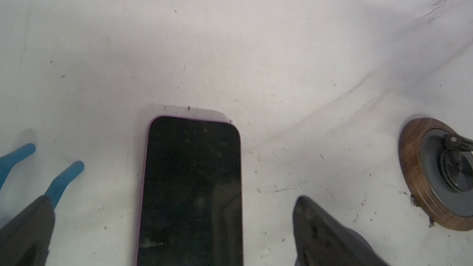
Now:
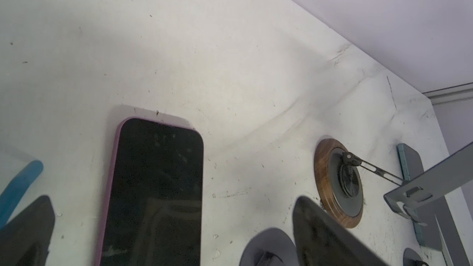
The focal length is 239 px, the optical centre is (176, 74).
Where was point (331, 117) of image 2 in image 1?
[426, 90]
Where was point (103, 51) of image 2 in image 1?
[130, 54]
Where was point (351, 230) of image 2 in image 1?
[466, 233]
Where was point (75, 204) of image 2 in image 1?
[114, 199]
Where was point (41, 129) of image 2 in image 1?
[80, 133]
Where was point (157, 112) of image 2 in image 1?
[189, 107]
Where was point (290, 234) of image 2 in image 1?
[365, 235]
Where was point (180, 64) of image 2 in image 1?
[210, 55]
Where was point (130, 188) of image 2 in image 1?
[162, 184]
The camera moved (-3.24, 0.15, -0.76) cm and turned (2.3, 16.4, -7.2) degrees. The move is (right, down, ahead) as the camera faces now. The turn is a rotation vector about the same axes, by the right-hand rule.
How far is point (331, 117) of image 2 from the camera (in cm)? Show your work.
Match in image 1: (426, 90)
Lens distortion: small
Corrected for the turn = (426, 90) rotated by (-2.3, -16.4, 7.2) degrees = (311, 117)
Parallax in x = 311 − 331 = -20 px
Pixels from centre = 311 − 176 = 135 px
Depth = (focal length × move right − pixels from centre × move ahead) ÷ parallax = (239 × (-3.24) − 135 × (-0.76)) ÷ (-20) = (-774.36 − (-102.6)) ÷ (-20) = -671.76 ÷ (-20) = 33.6 cm
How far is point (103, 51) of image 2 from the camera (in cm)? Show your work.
Match in image 1: (130, 54)
Lens distortion: small
Corrected for the turn = (130, 54) rotated by (-2.3, -16.4, 7.2) degrees = (56, 51)
Parallax in x = 56 − 103 = -47 px
Pixels from centre = 56 − 176 = -120 px
Depth = (focal length × move right − pixels from centre × move ahead) ÷ parallax = (239 × (-3.24) − (-120) × (-0.76)) ÷ (-47) = (-774.36 − 91.2) ÷ (-47) = -865.56 ÷ (-47) = 18.4 cm
